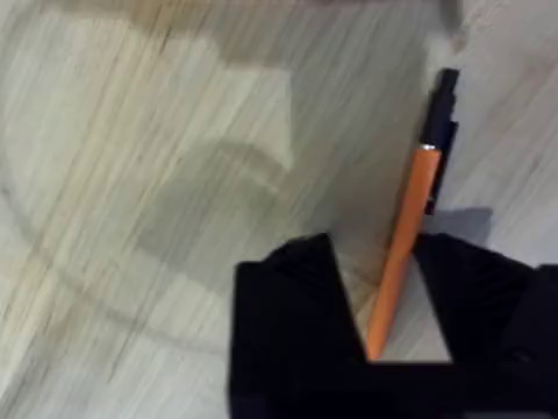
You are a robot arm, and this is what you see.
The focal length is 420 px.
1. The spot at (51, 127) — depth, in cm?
The camera is 18.7 centimeters from the spot at (51, 127).
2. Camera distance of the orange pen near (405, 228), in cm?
It's about 19.9 centimeters away.
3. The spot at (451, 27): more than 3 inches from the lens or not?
yes
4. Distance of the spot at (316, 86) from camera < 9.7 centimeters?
no
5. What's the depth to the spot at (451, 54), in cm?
Looks like 18.2 centimeters.
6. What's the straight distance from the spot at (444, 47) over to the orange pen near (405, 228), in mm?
Somewhere around 81 millimeters.
